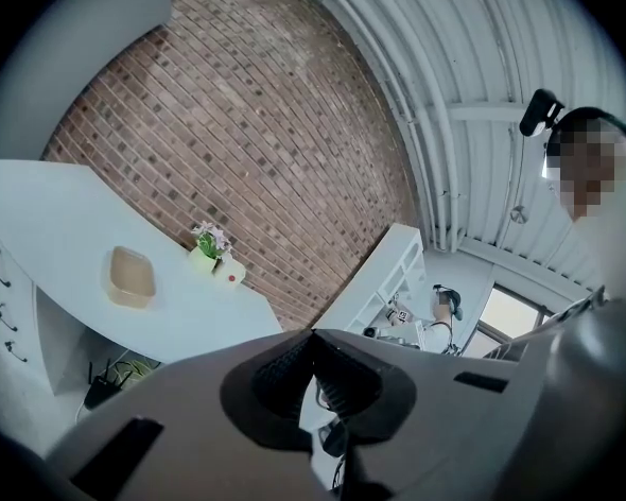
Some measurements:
What is the Euclidean distance between point (425, 143) and point (414, 125)? (Unit: cm) Around 18.1 cm.
how far is point (296, 217) from point (207, 212) in real life
(Unit: cm) Around 46.8 cm.
Tell me the distance from the viewpoint to point (308, 208). (Unit: cm) Around 92.9 cm.
I want the one farther from the camera, point (438, 185) or point (296, 217). Point (438, 185).
Work out how far point (207, 212) is from the camera's viewpoint. (Unit: cm) Around 66.3 cm.
Say the depth of point (414, 125). (Unit: cm) Around 98.8 cm.
For this image, determine the depth of point (425, 143). (Unit: cm) Around 102.6 cm.
How far is point (461, 247) from where the picture was taken? (Unit: cm) Around 171.7 cm.
